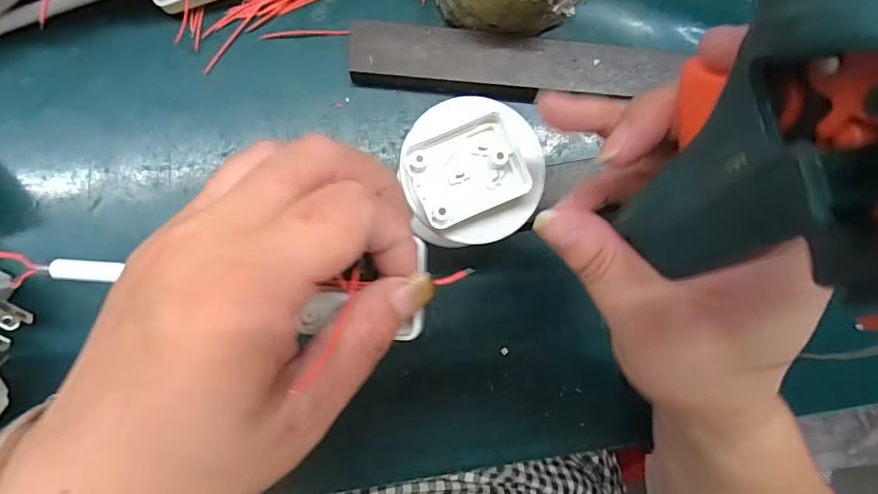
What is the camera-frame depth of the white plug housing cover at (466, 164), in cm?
20.7
